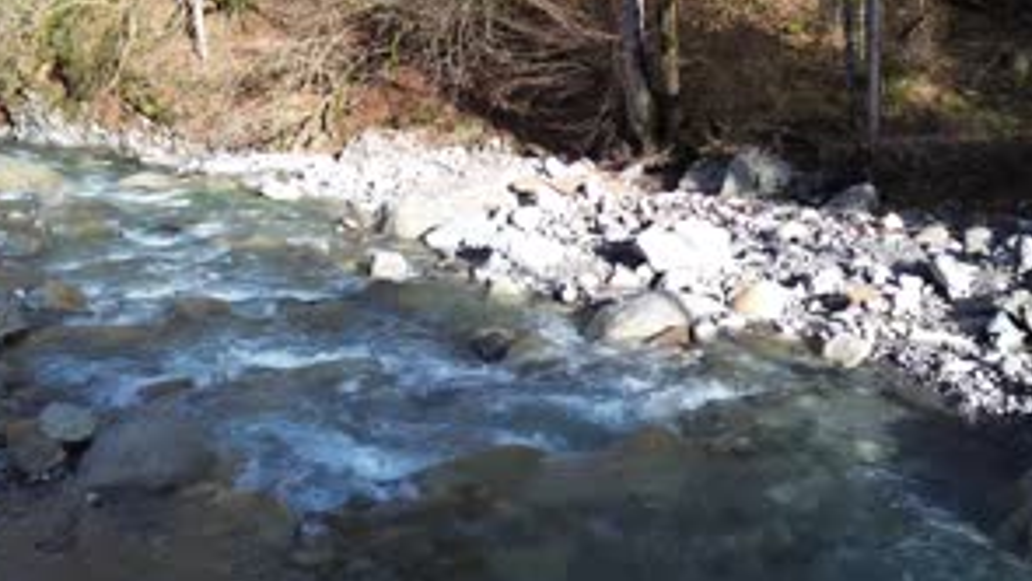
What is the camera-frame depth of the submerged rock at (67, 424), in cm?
803.9
